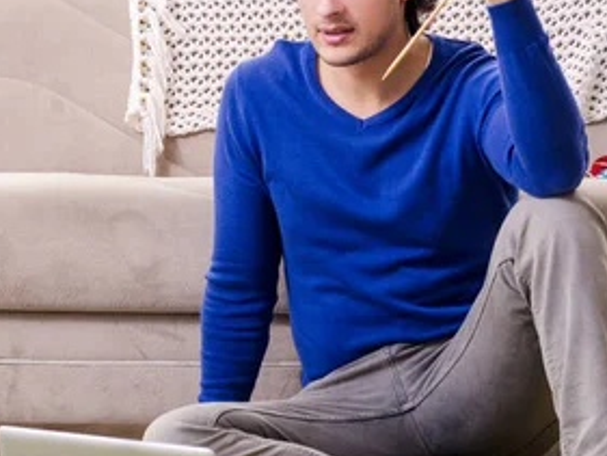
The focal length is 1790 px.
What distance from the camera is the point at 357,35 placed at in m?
2.16

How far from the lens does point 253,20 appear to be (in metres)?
3.01

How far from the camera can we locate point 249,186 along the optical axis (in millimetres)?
2265

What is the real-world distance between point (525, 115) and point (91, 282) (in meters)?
0.87

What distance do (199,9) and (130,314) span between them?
634 millimetres

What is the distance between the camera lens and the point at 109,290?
8.45 ft

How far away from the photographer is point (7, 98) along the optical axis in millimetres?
3022

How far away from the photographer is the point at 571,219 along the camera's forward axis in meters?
1.96

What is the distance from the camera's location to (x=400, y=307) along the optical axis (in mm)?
2207

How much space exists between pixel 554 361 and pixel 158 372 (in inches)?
32.1

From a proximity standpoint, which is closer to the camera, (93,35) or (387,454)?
(387,454)

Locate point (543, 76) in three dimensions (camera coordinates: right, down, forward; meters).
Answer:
(0.25, -0.16, 1.90)

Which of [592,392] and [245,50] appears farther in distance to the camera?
[245,50]

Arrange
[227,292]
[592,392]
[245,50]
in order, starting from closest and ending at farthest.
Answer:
1. [592,392]
2. [227,292]
3. [245,50]

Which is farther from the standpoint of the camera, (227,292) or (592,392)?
(227,292)

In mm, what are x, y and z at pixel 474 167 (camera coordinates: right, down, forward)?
(207, -73, 2183)

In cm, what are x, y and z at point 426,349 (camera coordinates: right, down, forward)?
(15, 15, 221)

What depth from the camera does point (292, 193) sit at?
2.24 metres

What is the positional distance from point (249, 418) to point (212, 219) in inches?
19.7

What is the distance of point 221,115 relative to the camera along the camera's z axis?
7.54 feet

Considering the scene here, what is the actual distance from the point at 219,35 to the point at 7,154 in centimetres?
41

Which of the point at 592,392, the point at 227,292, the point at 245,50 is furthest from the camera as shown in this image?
the point at 245,50

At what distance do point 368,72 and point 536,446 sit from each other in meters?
0.51
